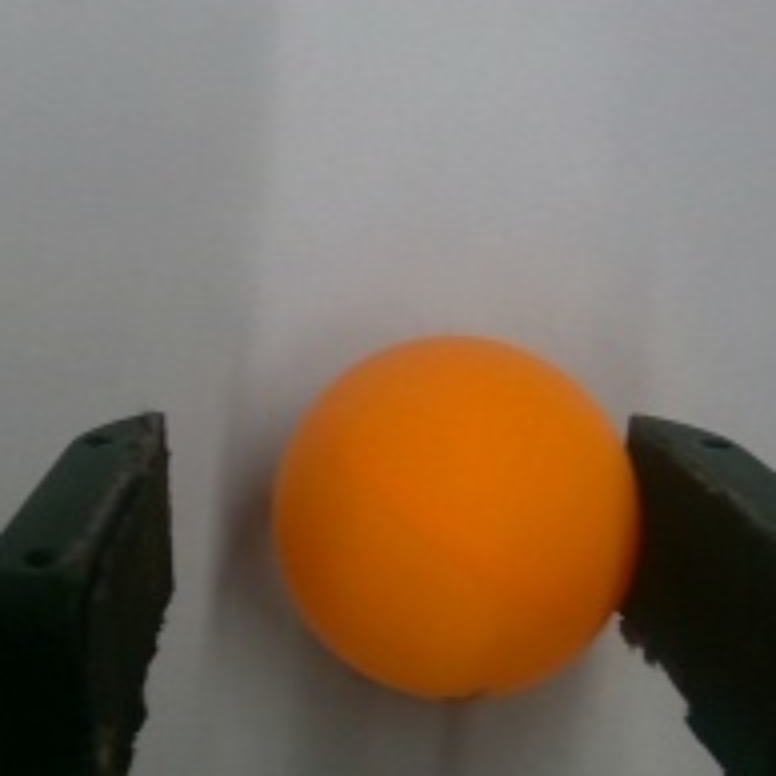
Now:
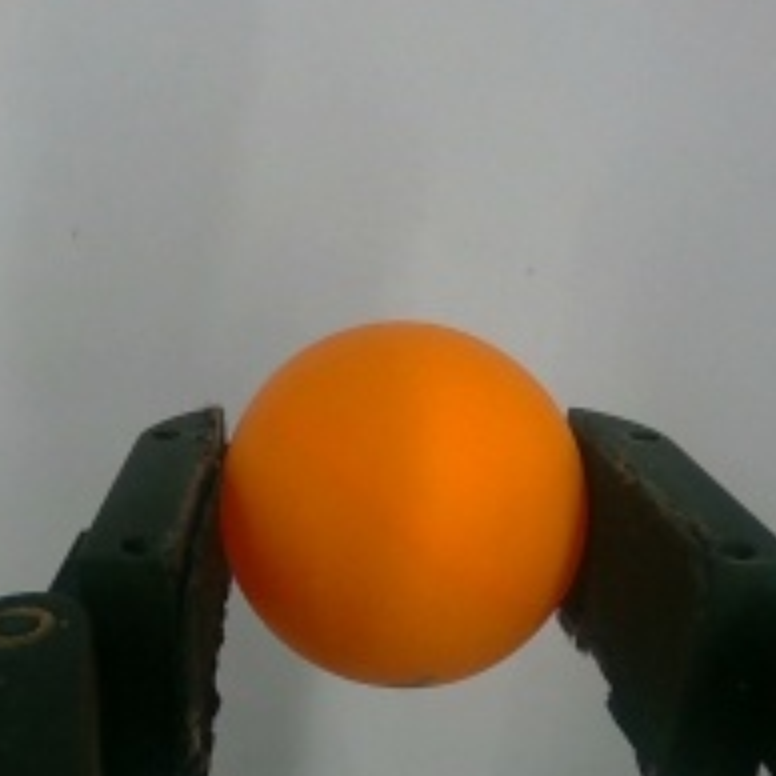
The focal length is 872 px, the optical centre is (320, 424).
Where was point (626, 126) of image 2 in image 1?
[602, 188]
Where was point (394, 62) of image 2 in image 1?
[156, 81]
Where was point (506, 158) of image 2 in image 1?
[380, 260]
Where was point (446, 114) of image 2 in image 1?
[261, 179]
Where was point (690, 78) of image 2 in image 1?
[716, 89]
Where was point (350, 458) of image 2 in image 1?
moved
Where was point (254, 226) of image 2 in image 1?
out of view
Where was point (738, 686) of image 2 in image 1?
on the gripper
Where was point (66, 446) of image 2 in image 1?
out of view
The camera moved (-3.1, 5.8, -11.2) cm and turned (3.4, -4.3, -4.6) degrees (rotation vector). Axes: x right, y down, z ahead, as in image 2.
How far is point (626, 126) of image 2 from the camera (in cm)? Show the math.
In image 1: (602, 188)
Lens distortion: small
Without the rotation = (602, 188) rotated by (-3.4, 4.3, 4.6) degrees = (688, 263)
Shift in y = 263 - 126 = 137 px
Pixels from centre = 263 - 424 = -161 px
Depth = (focal length * move down - pixels from centre * move ahead) / shift = (872 * 5.8 - (-161) * (-11.2)) / 137 = (5057.6 - 1803.2) / 137 = 3254.4 / 137 = 23.8 cm
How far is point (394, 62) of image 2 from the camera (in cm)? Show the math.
In image 1: (156, 81)
Lens distortion: small
Without the rotation = (156, 81) rotated by (-3.4, 4.3, 4.6) degrees = (251, 133)
Shift in x = 251 - 394 = -143 px
Pixels from centre = 251 - 320 = -69 px
Depth = (focal length * move right - pixels from centre * move ahead) / shift = (872 * (-3.1) - (-69) * (-11.2)) / (-143) = (-2703.2 - 772.8) / (-143) = -3476 / (-143) = 24.3 cm
